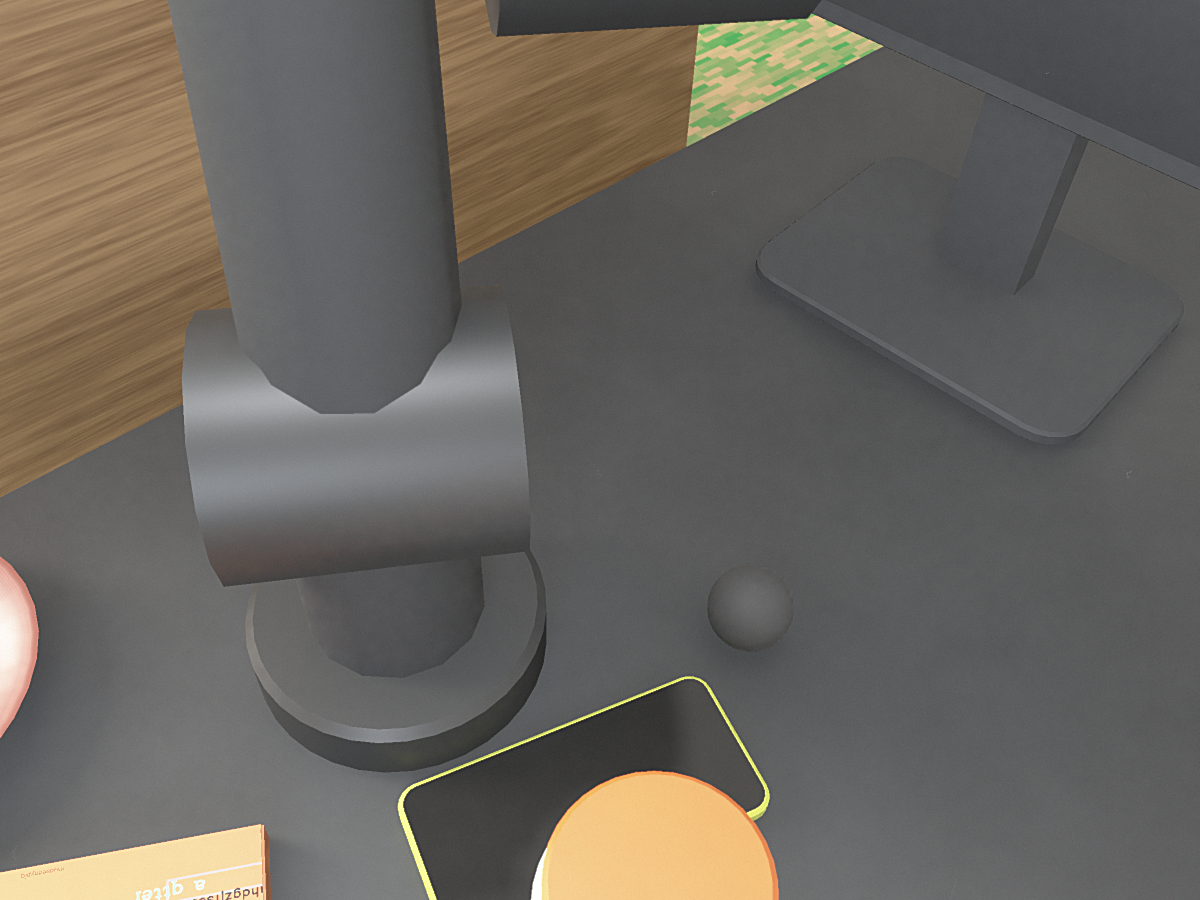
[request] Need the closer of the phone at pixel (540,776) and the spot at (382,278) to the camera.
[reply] The spot at (382,278).
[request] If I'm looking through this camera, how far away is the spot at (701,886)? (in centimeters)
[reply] Approx. 34.0 cm.
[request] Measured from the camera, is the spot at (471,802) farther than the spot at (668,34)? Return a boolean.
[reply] False
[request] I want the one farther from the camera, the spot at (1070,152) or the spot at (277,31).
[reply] The spot at (1070,152).
